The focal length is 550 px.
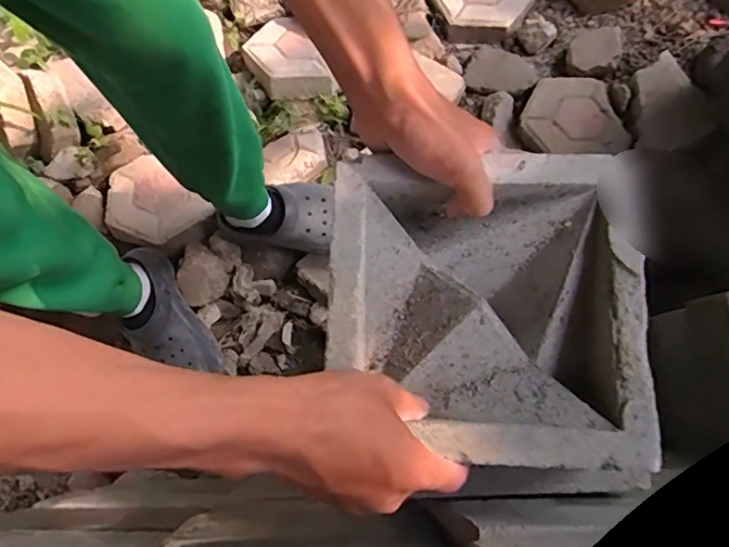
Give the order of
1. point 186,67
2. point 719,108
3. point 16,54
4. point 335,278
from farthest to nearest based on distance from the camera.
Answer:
point 16,54 → point 719,108 → point 186,67 → point 335,278

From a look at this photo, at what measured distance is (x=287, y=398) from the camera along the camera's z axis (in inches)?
10.73

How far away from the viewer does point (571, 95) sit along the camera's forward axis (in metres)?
1.035

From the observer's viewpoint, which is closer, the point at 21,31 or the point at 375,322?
the point at 375,322

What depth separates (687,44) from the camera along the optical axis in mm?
1093

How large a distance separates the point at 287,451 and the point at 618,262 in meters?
0.235

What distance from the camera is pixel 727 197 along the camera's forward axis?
0.969m

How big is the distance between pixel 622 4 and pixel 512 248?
95.9cm

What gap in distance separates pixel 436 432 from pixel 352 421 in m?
0.070

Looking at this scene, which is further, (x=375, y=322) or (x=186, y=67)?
(x=186, y=67)

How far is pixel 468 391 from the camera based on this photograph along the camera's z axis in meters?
0.374

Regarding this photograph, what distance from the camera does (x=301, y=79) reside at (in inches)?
41.59

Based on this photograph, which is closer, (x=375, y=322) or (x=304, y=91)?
(x=375, y=322)

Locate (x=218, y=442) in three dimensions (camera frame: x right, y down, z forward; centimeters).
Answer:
(-6.5, 7.6, 24.7)

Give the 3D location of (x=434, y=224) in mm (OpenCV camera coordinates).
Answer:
(52, -36, 412)

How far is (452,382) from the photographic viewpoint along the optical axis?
14.87 inches

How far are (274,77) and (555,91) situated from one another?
1.757ft

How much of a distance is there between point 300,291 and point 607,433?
72.7 cm

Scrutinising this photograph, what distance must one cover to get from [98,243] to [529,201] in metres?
0.599

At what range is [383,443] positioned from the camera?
0.288 meters

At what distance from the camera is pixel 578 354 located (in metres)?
0.370

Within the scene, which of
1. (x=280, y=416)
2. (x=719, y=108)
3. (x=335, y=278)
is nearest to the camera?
(x=280, y=416)

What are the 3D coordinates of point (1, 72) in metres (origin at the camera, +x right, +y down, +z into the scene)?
(-0.667, -0.369, 1.013)
